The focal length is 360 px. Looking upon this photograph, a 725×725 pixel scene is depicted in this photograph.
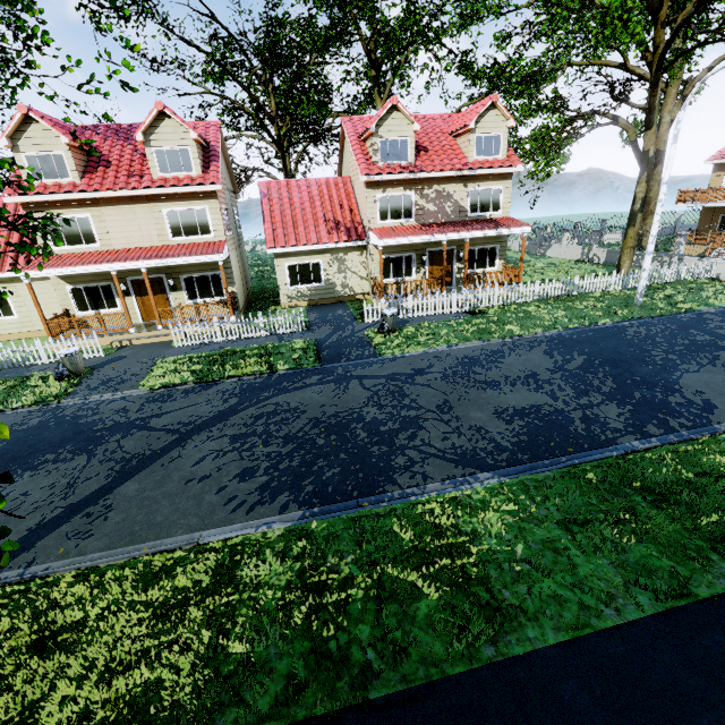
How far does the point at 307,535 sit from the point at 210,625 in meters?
1.75

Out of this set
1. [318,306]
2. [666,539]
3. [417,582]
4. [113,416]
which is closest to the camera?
[417,582]

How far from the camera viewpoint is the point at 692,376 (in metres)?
10.3

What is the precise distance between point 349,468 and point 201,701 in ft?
13.9

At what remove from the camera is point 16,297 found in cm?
1745

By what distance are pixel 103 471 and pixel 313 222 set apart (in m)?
15.4

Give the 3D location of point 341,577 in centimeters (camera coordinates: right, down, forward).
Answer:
(-31, 315, 531)

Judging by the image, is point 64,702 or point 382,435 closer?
point 64,702

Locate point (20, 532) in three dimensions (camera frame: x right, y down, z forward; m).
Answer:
(-6.23, 3.11, 6.62)

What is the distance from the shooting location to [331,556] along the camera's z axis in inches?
223

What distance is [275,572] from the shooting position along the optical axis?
18.0 feet

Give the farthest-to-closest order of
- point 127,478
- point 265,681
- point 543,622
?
1. point 127,478
2. point 543,622
3. point 265,681

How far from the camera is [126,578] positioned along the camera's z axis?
5605 millimetres

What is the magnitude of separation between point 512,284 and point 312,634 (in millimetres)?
19047

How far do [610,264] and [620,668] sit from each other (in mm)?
29114

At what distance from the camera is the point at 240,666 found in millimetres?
4309

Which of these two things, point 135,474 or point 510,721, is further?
point 135,474

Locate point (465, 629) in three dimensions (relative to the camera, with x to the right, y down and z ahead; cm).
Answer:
(127, 332, 451)

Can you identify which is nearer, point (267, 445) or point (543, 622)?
point (543, 622)

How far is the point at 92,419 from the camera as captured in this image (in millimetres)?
10406

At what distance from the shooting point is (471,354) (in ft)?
42.6

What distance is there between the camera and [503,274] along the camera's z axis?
1930cm

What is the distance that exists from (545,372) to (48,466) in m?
13.4
